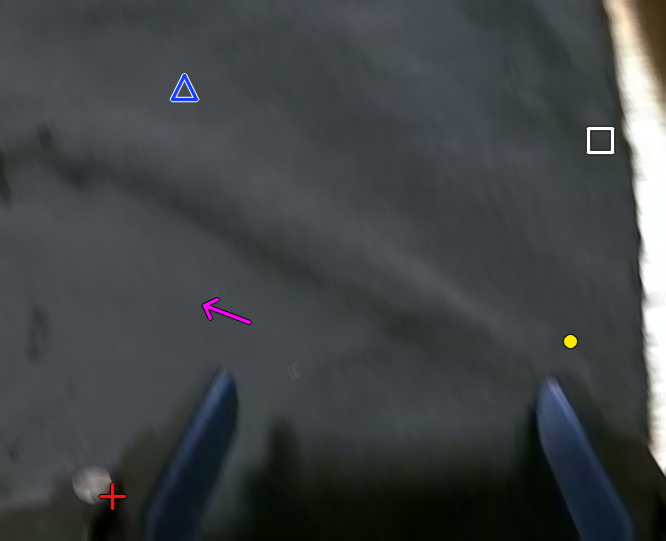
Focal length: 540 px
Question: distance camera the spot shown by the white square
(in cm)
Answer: 14

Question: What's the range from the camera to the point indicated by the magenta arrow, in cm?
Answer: 17

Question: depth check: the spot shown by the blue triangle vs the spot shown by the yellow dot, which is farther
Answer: spot shown by the blue triangle

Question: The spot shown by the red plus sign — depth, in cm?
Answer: 8

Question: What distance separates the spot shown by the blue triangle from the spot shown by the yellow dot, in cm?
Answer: 16

